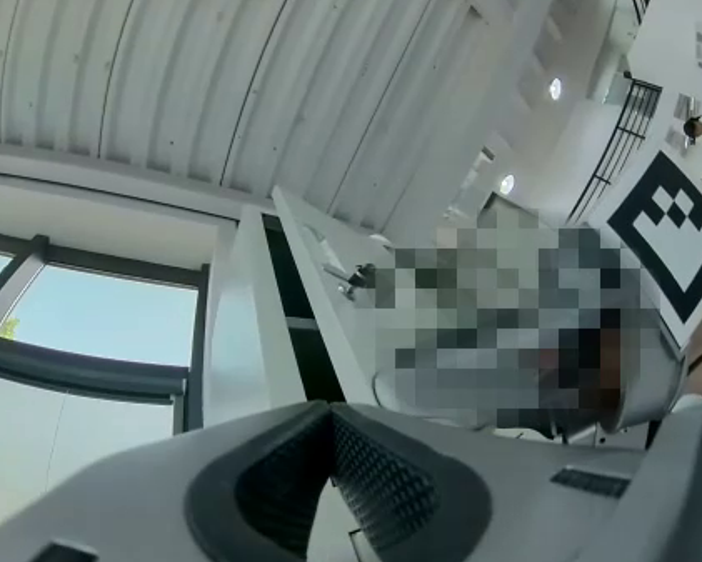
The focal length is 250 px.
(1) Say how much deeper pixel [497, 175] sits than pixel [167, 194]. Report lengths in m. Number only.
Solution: 3.944
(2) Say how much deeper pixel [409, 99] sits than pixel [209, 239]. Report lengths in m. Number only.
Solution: 0.226
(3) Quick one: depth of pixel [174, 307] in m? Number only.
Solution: 1.016
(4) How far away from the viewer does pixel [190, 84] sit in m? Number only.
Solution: 0.888
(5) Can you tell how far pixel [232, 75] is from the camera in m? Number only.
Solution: 0.949
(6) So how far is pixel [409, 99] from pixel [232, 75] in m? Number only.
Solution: 1.044
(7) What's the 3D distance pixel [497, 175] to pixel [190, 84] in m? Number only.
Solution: 5.852
